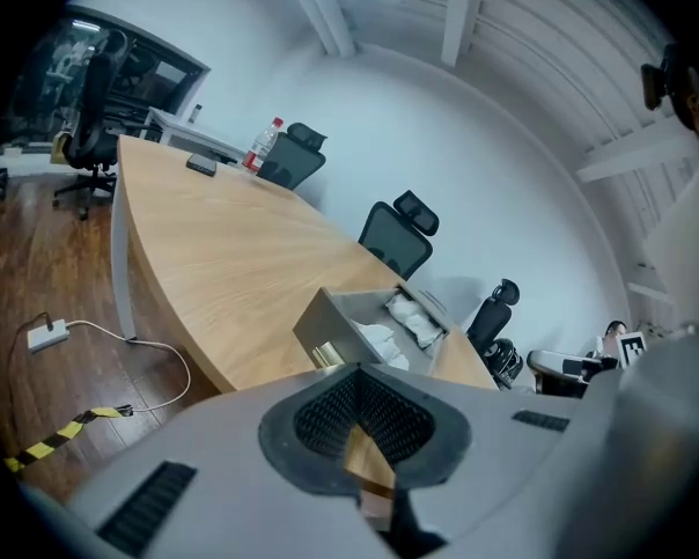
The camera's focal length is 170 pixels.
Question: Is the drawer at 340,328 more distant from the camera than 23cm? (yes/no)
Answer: no

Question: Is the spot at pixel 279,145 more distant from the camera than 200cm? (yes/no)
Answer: no

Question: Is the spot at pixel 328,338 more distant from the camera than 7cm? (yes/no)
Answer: yes

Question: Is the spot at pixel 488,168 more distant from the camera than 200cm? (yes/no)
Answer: no

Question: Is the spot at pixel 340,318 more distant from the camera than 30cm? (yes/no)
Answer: no

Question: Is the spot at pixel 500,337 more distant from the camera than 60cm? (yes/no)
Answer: yes

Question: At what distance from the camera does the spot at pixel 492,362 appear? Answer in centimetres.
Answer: 103.1cm

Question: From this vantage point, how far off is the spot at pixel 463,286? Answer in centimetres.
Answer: 145.1cm

